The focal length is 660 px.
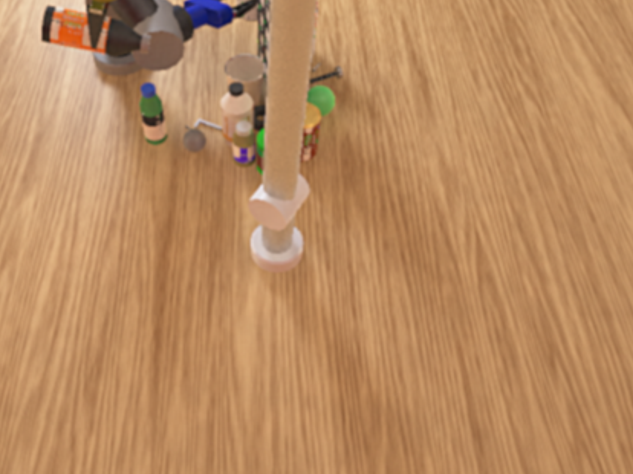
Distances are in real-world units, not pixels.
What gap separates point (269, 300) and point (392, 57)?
711mm

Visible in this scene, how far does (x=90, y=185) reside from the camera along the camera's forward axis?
4.231ft

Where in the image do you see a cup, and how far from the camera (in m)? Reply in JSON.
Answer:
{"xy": [246, 72], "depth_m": 1.437}

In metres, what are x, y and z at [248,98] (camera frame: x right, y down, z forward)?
(-0.135, -0.277, 1.298)

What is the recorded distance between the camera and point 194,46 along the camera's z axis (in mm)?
1543

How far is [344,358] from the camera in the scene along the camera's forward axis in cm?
113.6

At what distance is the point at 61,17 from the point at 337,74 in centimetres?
69.1

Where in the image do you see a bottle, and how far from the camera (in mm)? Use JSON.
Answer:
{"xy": [152, 115], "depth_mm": 1287}

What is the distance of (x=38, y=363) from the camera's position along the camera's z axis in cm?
108.2

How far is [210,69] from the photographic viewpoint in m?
1.501

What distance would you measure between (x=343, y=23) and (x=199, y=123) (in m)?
0.486

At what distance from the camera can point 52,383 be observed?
41.97 inches

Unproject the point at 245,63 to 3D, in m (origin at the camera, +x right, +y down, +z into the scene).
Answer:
(-0.155, -0.382, 1.419)

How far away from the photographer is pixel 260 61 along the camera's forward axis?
1400mm

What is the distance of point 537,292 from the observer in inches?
48.72

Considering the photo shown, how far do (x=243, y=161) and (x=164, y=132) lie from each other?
7.27 inches
